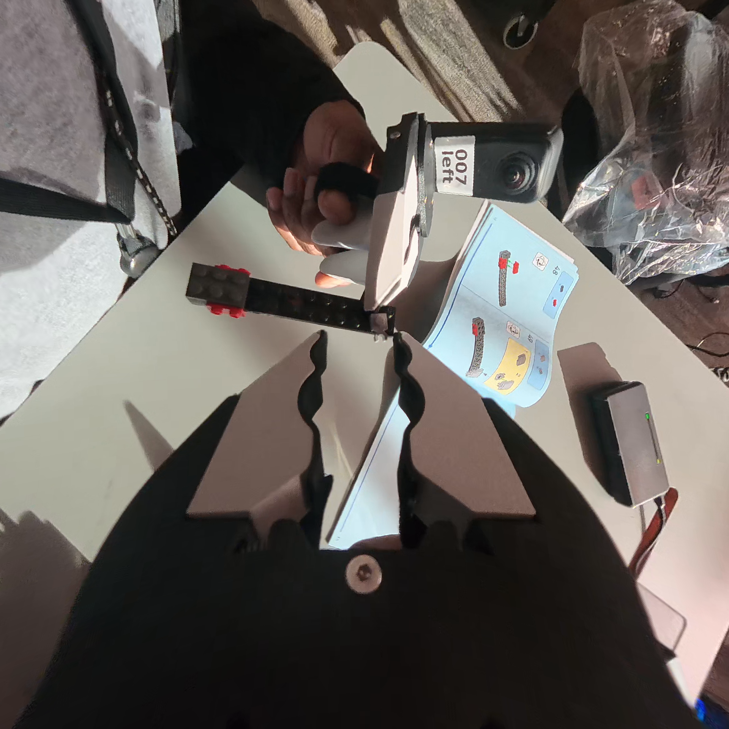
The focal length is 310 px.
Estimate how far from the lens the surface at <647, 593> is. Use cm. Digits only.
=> 35.4
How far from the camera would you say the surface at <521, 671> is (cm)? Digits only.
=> 4.1
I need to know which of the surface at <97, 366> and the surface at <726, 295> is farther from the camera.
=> surface at <726, 295>
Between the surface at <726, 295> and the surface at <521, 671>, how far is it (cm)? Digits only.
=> 227.6
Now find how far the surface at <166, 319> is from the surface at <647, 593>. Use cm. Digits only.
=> 58.7
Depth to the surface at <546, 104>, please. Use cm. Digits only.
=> 124.6
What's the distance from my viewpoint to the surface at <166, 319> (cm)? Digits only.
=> 25.6
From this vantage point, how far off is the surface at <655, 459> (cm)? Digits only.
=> 33.6
